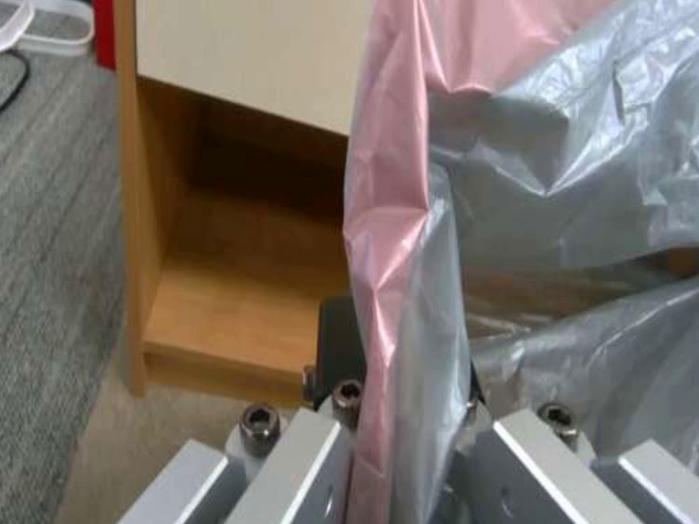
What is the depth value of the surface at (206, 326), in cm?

45.1 cm

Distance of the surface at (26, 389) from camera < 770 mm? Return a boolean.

true

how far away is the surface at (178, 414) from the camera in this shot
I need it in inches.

18.3 in

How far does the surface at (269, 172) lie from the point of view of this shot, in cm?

62.5 cm

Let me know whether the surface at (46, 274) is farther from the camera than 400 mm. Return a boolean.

true

